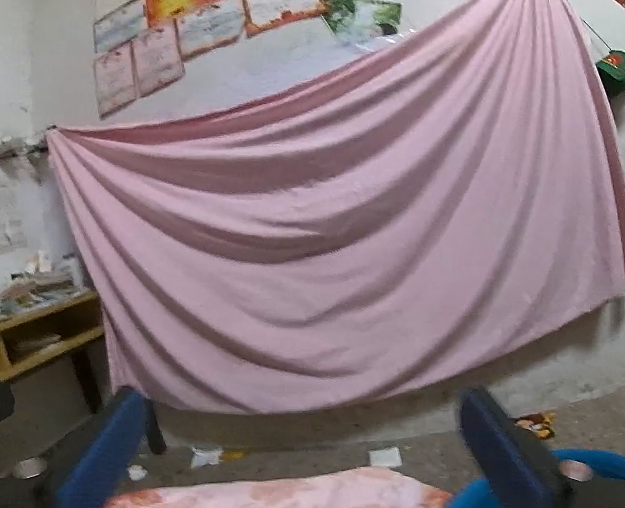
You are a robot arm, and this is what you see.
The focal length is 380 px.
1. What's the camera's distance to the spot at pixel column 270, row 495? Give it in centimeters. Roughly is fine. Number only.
35
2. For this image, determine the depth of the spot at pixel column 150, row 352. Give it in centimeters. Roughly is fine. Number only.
115
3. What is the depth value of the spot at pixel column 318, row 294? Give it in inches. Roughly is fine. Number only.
43
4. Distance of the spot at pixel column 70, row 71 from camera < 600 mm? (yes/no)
No.
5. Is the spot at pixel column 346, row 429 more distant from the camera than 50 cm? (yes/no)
Yes.
